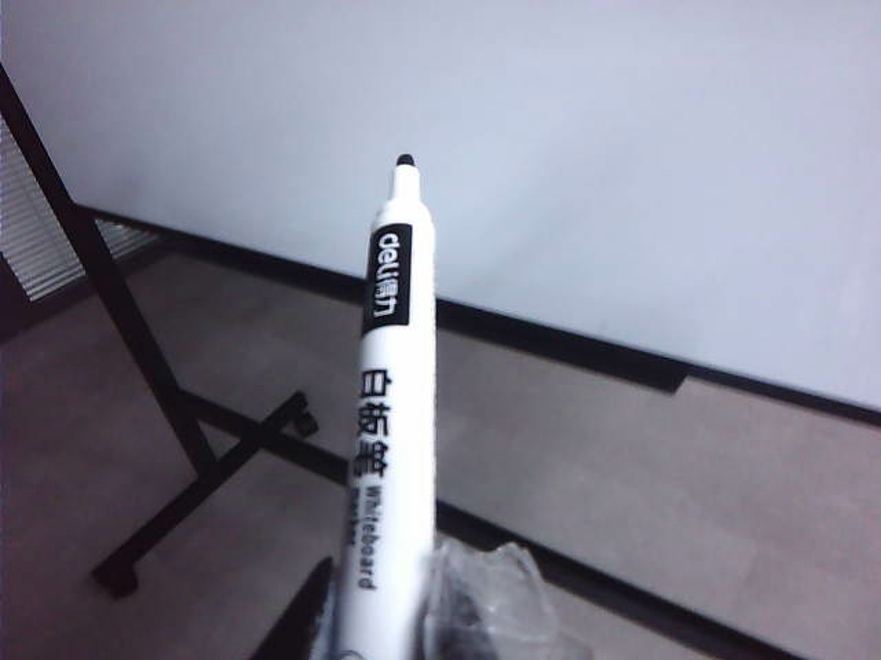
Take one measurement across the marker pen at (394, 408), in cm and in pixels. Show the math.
Actual span ≈ 1.3 cm
Edges: (357, 405), (434, 412)
Apparent span = sqrt((434 - 357)^2 + (412 - 405)^2) = 77 px
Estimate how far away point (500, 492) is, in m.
1.269
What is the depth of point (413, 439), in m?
0.099
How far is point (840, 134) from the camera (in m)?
0.334
